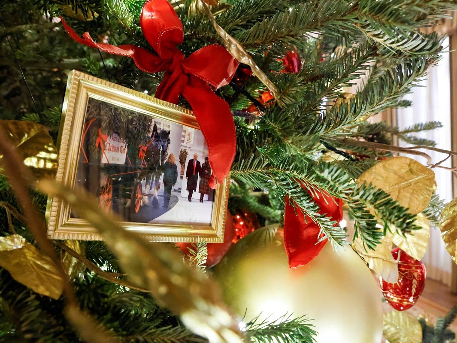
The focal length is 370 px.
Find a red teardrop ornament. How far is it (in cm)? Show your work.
Position in the image: (405, 282)
Endpoints: (397, 310), (410, 256)
Size in pixels = √((410 − 397)² + (310 − 256)²) = 56 px
Physical size ≈ 7.5 cm
Distance from the camera = focal length × physical size / size in pixels = 370 × 7.5 / 56 = 49.6 cm
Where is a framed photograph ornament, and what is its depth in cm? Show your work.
Position in the image: (135, 165)
Endpoints: (62, 107), (223, 235)
Size in pixels = √((223 − 62)² + (235 − 107)²) = 206 px
Physical size ≈ 17.2 cm
Distance from the camera = focal length × physical size / size in pixels = 370 × 17.2 / 206 = 30.9 cm
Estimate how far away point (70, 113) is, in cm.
27.8
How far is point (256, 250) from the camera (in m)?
0.372
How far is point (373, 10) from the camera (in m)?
0.261
